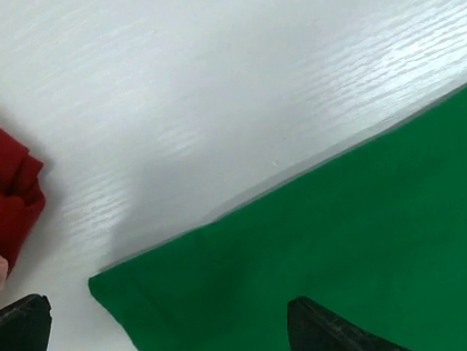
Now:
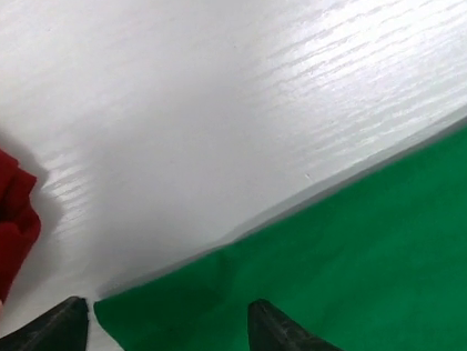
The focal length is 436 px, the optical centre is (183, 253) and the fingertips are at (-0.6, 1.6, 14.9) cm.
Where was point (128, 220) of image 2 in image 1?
[122, 201]
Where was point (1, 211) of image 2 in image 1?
[13, 189]
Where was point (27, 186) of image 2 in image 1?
[34, 169]
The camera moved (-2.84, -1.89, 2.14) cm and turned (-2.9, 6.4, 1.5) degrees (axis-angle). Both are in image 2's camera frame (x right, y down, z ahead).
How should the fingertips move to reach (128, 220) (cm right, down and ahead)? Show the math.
In image 1: (122, 201)
Lens distortion: small
Corrected for the turn = (122, 201) rotated by (2.9, -6.4, -1.5) degrees = (69, 179)
Disparity in x = 69 - 128 = -59 px
Pixels from centre = 69 - 183 = -114 px
Depth = (focal length × move right - pixels from centre × move ahead) / disparity = (436 × (-2.84) - (-114) × 2.14) / (-59) = (-1238.24 - (-243.96)) / (-59) = -994.28 / (-59) = 16.9 cm
Right of the camera = (x - centre x) × depth / focal length = (128 - 183) × 16.9 / 436 = -2.1 cm
Down from the camera = (y - centre y) × depth / focal length = (220 - 253) × 16.9 / 436 = -1.3 cm
Offset = (right, down, depth) - fingertips = (-2.1, -1.3, 16.9) - (-0.6, 1.6, 14.9) = (-1.5, -2.9, 2.0) cm
If I closed now, would that point be between the fingertips? no
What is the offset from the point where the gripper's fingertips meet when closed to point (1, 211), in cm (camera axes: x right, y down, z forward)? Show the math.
In image 1: (13, 189)
Lens distortion: small
Corrected for the turn = (13, 189) rotated by (2.9, -6.4, -1.5) degrees = (-50, 168)
Disparity in x = -50 - 1 = -51 px
Pixels from centre = -50 - 183 = -233 px
Depth = (focal length × move right - pixels from centre × move ahead) / disparity = (436 × (-2.84) - (-233) × 2.14) / (-51) = (-1238.24 - (-498.62)) / (-51) = -739.62 / (-51) = 14.5 cm
Right of the camera = (x - centre x) × depth / focal length = (1 - 183) × 14.5 / 436 = -6.1 cm
Down from the camera = (y - centre y) × depth / focal length = (211 - 253) × 14.5 / 436 = -1.4 cm
Offset = (right, down, depth) - fingertips = (-6.1, -1.4, 14.5) - (-0.6, 1.6, 14.9) = (-5.5, -3.0, -0.4) cm
If I closed now, would that point be between the fingertips? no
